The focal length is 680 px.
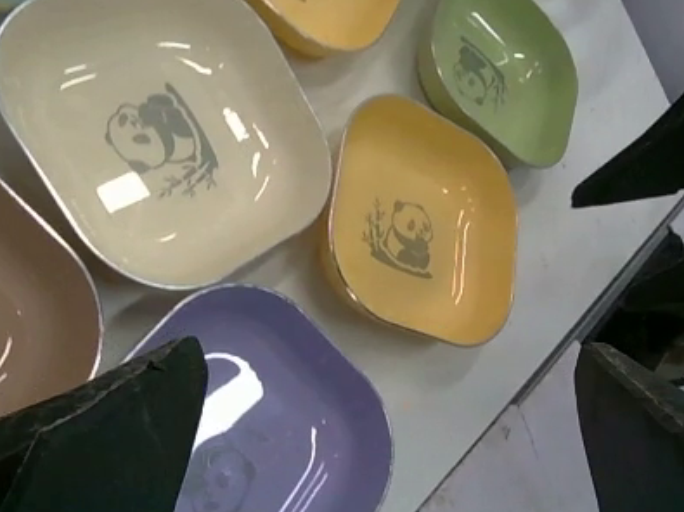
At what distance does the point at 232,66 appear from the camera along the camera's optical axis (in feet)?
1.263

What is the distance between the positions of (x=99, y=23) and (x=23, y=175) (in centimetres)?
8.7

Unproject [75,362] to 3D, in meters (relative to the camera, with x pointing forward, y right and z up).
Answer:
(0.288, -0.108, -0.044)

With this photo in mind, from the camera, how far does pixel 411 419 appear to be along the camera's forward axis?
40.7 centimetres

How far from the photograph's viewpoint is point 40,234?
28.3 centimetres

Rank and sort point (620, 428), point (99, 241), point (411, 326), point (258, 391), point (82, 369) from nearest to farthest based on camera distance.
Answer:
point (620, 428) → point (82, 369) → point (99, 241) → point (258, 391) → point (411, 326)

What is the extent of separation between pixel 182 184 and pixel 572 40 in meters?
0.415

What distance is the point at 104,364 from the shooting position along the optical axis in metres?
0.316

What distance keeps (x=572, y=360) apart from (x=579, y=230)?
0.370ft

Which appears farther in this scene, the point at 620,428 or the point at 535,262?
the point at 535,262

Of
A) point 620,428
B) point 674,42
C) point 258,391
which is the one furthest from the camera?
point 674,42

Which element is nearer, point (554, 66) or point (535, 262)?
point (535, 262)

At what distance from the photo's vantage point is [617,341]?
537mm

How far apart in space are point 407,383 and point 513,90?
0.265 meters

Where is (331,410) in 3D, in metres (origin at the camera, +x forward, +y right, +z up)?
(0.365, -0.005, -0.083)

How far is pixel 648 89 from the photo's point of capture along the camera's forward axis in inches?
26.61

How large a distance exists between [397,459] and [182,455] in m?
0.275

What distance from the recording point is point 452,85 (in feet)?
1.633

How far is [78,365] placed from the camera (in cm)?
28.5

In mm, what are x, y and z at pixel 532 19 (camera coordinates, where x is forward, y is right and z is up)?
(535, 152, 189)

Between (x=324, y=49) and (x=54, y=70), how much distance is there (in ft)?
0.475

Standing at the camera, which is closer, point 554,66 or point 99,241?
point 99,241

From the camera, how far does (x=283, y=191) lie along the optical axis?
0.390 m
